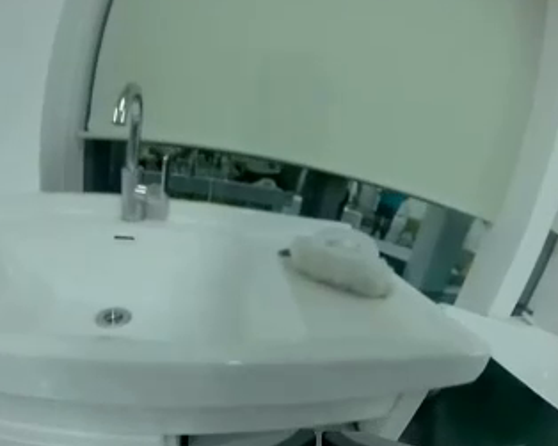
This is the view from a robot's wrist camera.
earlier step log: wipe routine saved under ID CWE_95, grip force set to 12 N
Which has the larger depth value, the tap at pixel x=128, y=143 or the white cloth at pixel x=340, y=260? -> the tap
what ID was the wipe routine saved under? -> CWE_95
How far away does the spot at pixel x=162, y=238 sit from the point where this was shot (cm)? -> about 50.6 cm
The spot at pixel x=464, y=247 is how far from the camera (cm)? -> about 137.0 cm
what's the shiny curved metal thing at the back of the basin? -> It's a chrome faucet.
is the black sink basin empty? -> The basin is white, not black, and nothing is sitting in it.
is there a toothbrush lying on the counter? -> No, there's no toothbrush on the counter.
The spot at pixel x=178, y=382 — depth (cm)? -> about 16.5 cm
